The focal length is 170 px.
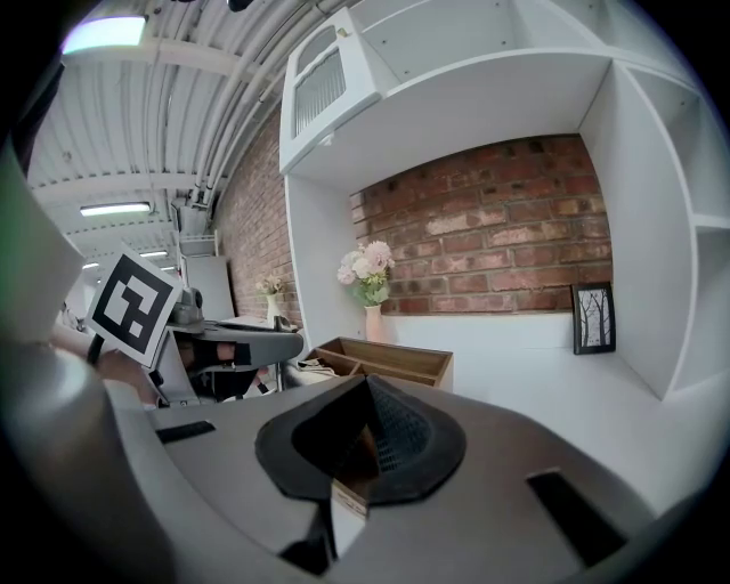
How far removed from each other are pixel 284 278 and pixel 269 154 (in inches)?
38.75

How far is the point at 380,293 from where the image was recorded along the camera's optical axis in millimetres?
442

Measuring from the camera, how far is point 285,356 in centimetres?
15.8

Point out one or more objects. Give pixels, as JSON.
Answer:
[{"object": "container", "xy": [394, 363]}]

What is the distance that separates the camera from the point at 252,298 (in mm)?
1507

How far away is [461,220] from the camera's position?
0.431 m

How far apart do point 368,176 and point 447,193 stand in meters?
0.235

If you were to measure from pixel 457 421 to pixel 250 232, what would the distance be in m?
1.770

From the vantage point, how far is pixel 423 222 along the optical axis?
0.496 meters

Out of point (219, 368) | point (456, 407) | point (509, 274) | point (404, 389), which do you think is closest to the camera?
point (456, 407)

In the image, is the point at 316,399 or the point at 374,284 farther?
the point at 374,284

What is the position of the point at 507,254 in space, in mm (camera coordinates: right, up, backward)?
(370, 93, -375)

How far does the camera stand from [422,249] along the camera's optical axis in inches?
20.16

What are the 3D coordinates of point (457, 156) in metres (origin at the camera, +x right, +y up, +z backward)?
(0.267, 0.389, -0.392)

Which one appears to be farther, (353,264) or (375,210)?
(375,210)

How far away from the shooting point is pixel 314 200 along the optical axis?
43.3cm

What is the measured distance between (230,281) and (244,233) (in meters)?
0.990

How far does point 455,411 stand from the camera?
2.45 inches
